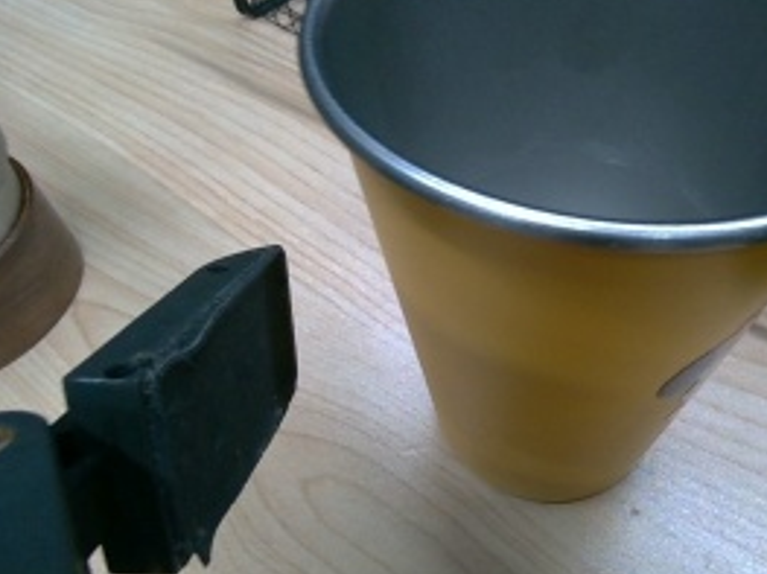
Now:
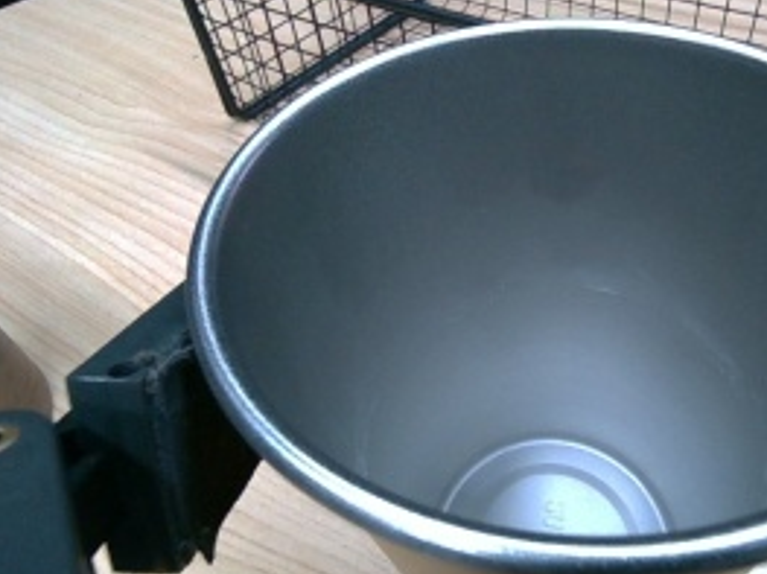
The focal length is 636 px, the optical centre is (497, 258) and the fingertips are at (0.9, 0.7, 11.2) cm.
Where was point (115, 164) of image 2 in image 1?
[125, 51]
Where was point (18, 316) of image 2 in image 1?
[45, 183]
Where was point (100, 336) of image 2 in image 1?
[124, 208]
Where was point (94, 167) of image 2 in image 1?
[104, 52]
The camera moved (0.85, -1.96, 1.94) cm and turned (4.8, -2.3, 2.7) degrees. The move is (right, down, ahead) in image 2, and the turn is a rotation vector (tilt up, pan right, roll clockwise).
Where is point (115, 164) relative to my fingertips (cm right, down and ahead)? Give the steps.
Same point in image 1: (125, 51)
Lens distortion: small
Without the rotation = (125, 51) rotated by (-4.8, 2.3, -2.7) degrees = (158, 129)
Disparity in x = 158 - 115 = 43 px
Pixels from centre = 158 - 497 = -339 px
Depth = (focal length * move right - pixels from centre * move ahead) / disparity = (636 * 0.85 - (-339) * 1.94) / 43 = (540.6 - (-657.66)) / 43 = 1198.26 / 43 = 27.9 cm
Right of the camera ≈ -16.9 cm
Down from the camera ≈ -4.2 cm
From the fingertips = (right, down, depth) - fingertips = (-16.9, -4.2, 27.9) - (0.9, 0.7, 11.2) = (-17.8, -4.9, 16.7) cm
Between the fingers? no
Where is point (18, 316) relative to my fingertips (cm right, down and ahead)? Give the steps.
Same point in image 1: (45, 183)
Lens distortion: small
Without the rotation = (45, 183) rotated by (-4.8, 2.3, -2.7) degrees = (83, 258)
Disparity in x = 83 - 18 = 65 px
Pixels from centre = 83 - 497 = -414 px
Depth = (focal length * move right - pixels from centre * move ahead) / disparity = (636 * 0.85 - (-414) * 1.94) / 65 = (540.6 - (-803.16)) / 65 = 1343.76 / 65 = 20.7 cm
Right of the camera ≈ -15.8 cm
Down from the camera ≈ 1.9 cm
From the fingertips = (right, down, depth) - fingertips = (-15.8, 1.9, 20.7) - (0.9, 0.7, 11.2) = (-16.7, 1.2, 9.5) cm
Between the fingers? no
